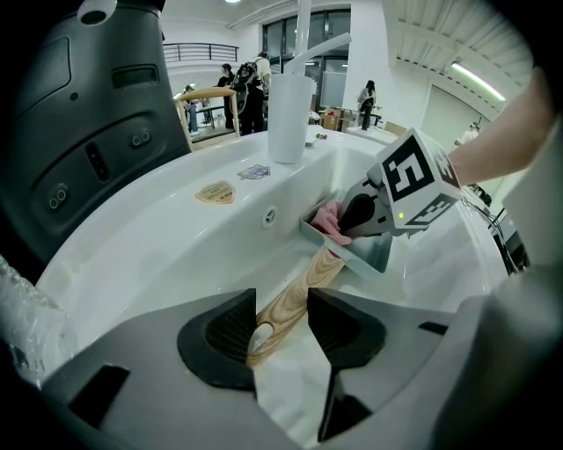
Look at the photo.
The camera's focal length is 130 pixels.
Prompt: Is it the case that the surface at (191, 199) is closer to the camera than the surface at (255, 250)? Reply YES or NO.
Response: YES

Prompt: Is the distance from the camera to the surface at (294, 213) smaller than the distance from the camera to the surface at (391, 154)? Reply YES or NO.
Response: NO

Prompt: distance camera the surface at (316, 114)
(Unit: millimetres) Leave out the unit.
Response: 1311

